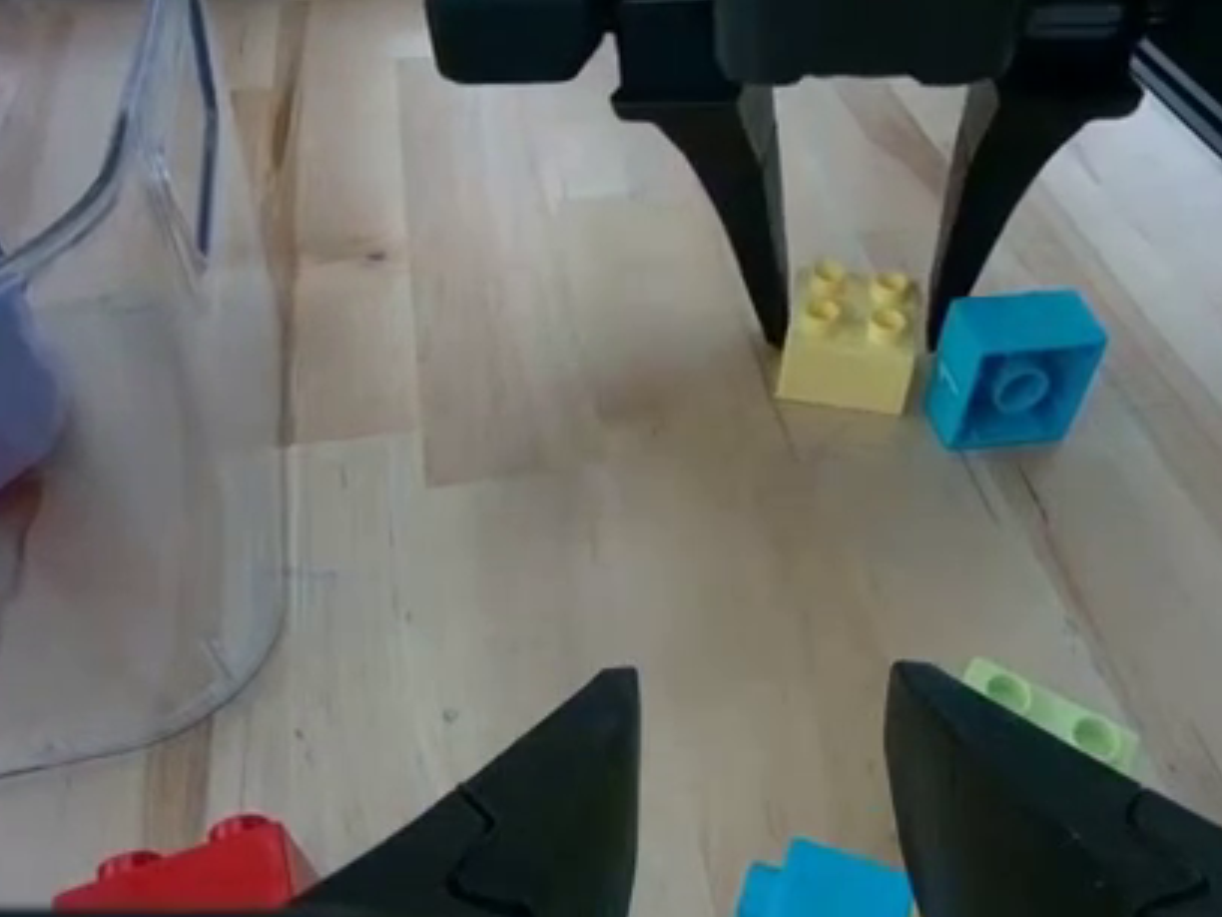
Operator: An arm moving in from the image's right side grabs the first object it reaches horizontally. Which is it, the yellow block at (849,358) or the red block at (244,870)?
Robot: the yellow block
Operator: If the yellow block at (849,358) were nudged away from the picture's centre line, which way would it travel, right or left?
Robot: right
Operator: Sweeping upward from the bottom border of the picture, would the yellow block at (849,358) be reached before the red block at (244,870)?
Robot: no
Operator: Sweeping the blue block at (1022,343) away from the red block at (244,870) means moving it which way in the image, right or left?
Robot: right
